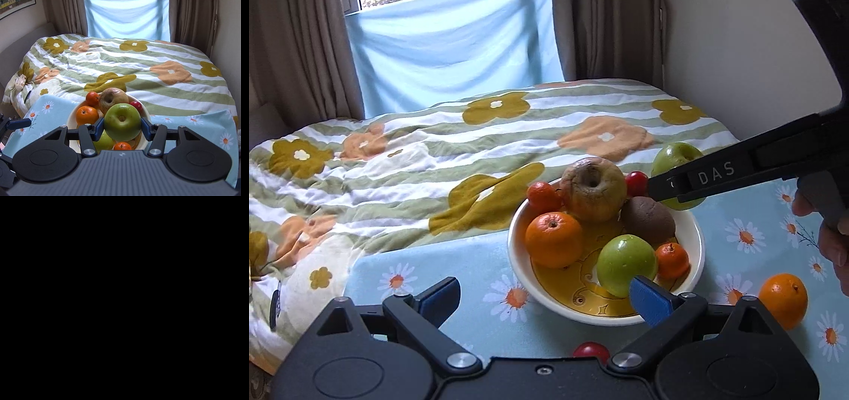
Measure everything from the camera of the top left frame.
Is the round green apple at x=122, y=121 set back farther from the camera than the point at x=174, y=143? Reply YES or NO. NO
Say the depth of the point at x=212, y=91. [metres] ~0.497 m
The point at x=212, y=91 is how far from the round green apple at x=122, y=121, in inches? ~25.7 in
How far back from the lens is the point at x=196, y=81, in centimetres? ~59.3 cm
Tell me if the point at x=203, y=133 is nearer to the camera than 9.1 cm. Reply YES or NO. NO
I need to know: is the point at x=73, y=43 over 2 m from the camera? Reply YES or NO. NO
